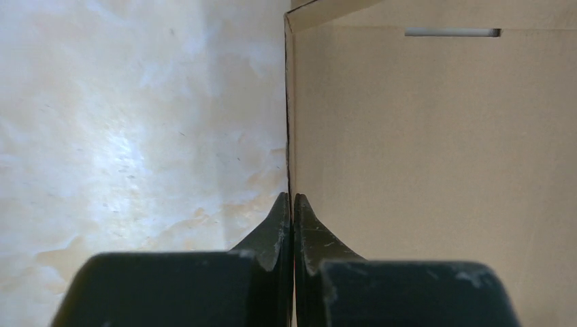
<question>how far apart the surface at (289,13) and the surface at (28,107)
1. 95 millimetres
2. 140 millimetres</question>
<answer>2.</answer>
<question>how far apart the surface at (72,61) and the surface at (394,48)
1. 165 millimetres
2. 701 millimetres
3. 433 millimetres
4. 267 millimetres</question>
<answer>1.</answer>
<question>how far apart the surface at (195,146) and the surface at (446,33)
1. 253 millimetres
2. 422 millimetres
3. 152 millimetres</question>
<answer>3.</answer>
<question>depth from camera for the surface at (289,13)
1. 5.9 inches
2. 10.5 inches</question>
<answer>1.</answer>
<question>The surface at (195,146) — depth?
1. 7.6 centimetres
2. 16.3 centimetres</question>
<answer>2.</answer>
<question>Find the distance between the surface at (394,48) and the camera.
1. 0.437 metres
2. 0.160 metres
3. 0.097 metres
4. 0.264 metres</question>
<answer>2.</answer>
